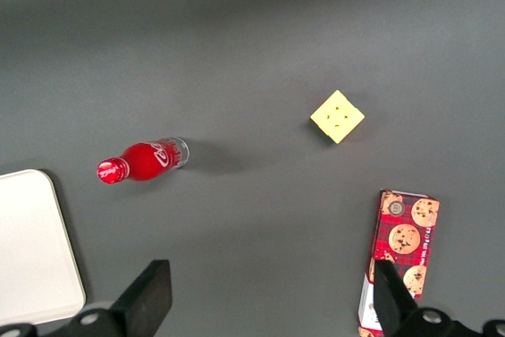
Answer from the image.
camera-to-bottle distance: 44.1 centimetres.
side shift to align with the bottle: Left 17.9 centimetres.
